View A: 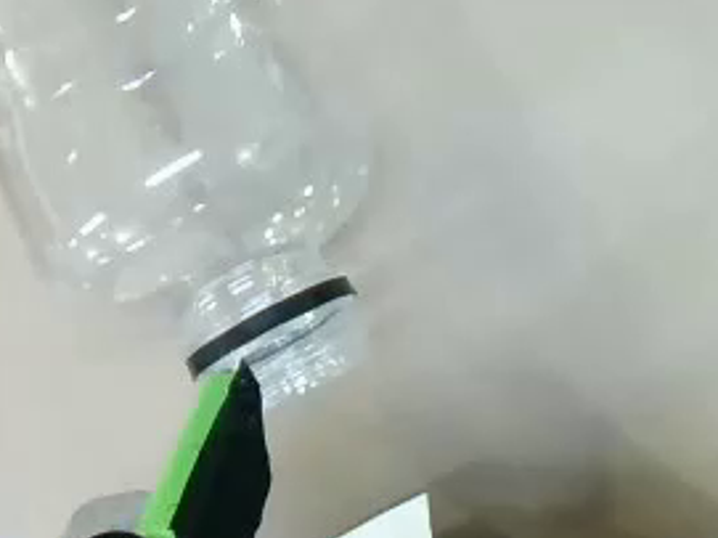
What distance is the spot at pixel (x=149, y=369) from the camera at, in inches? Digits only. 10.5
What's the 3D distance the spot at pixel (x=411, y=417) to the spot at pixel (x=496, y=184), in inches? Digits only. 2.5
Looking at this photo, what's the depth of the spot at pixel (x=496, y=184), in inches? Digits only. 9.5
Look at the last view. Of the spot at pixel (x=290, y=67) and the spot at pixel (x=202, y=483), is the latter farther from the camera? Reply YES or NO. NO
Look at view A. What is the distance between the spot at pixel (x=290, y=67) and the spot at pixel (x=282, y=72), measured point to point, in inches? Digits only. 0.2
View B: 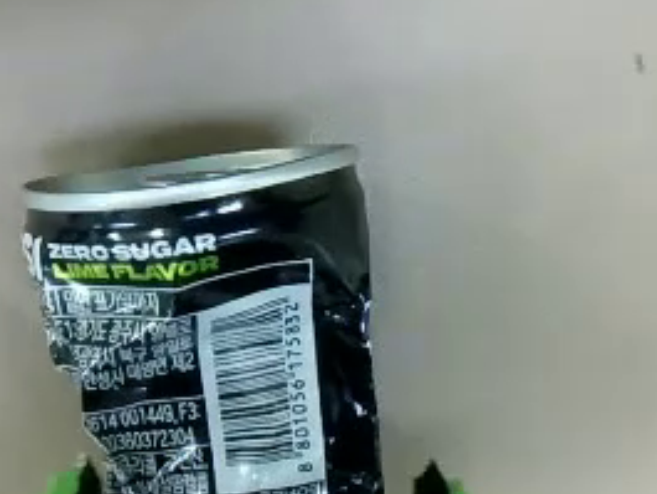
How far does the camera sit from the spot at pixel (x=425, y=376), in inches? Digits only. 6.9
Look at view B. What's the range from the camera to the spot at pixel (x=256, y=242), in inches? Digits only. 4.7
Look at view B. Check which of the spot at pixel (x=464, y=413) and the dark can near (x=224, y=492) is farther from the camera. spot at pixel (x=464, y=413)
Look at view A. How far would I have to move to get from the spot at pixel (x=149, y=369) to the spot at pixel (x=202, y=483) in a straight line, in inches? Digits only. 5.9
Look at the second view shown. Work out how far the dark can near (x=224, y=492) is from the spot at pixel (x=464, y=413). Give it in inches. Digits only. 2.7
